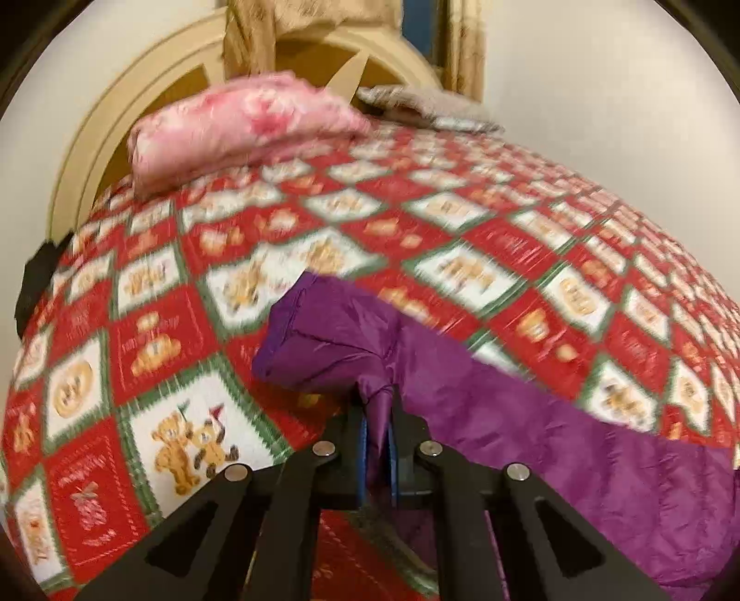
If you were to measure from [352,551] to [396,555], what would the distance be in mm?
20

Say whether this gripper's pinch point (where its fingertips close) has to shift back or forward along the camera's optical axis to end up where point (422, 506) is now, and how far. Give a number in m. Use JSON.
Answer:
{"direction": "back", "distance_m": 0.069}

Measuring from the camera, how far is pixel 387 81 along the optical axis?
0.958 metres

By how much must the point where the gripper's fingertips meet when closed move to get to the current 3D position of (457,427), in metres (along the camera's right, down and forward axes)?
(0.042, 0.022, 0.001)

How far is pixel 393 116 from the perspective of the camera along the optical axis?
35.99 inches

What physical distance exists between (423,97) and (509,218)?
2.750ft

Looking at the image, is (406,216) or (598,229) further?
(598,229)

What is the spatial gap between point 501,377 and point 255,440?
0.483 feet

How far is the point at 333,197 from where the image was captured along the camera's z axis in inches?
13.92

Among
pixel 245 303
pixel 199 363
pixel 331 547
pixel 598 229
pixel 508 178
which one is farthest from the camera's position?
pixel 508 178

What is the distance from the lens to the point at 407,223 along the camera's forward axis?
308 millimetres

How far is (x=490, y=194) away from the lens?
40.8 cm

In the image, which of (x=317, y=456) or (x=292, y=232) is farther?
(x=292, y=232)

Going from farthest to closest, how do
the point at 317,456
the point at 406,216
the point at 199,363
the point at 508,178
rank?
the point at 508,178
the point at 406,216
the point at 199,363
the point at 317,456

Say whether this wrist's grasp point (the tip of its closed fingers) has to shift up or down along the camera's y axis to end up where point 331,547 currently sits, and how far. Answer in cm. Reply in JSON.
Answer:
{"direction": "down", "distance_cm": 7.1}

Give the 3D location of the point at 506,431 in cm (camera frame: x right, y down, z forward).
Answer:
(7.1, 6.3, 13.2)

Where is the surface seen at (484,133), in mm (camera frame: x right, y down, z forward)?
(474, -784, 976)

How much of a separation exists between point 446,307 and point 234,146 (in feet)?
1.572

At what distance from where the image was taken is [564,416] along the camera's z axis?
0.142 m

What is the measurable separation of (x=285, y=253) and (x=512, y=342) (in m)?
0.212

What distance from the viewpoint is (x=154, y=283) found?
0.211 m

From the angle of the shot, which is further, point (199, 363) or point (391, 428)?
point (199, 363)

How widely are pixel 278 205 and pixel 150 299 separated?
20.0 centimetres

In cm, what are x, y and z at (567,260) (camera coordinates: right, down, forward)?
(24.2, -6.9, 29.1)

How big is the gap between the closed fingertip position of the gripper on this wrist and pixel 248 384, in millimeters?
76

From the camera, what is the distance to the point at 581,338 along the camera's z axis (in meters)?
0.204

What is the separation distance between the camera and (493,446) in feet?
0.416
